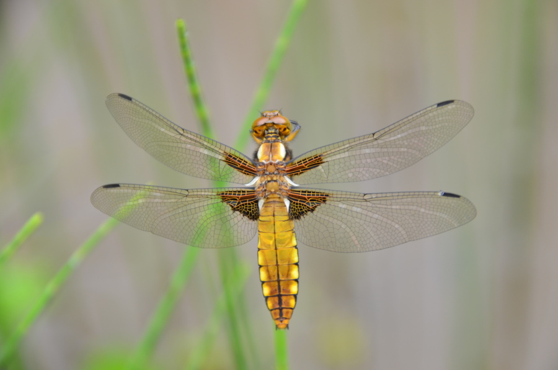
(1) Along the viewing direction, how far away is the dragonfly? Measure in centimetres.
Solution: 13.1 centimeters
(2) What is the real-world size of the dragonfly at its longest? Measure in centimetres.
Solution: 7.3 centimeters
